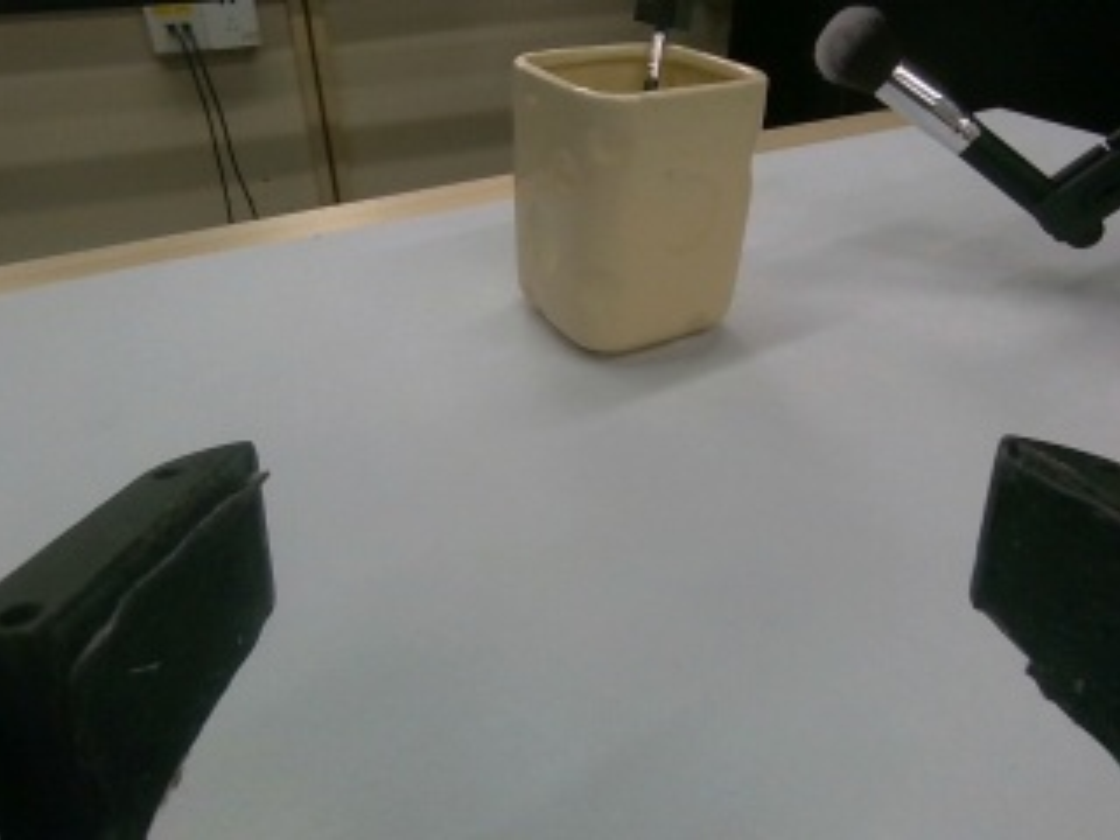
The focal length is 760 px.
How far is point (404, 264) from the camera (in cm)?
40.3
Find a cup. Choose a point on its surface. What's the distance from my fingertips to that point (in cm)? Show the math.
Where the fingertips would meet: at (612, 470), depth ≈ 11.4 cm
Cup: at (631, 152), depth ≈ 26.9 cm
Ahead = object depth - fingertip depth = 26.9 - 11.4 = 15.5 cm
Right of the fingertips ≈ 2.0 cm
Down from the fingertips ≈ -10.3 cm
Total distance = √(ahead² + right² + down²) = √(15.5² + 2.0² + (-10.3)²) = 18.7 cm
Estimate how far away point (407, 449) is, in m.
0.28
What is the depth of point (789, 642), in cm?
21.0
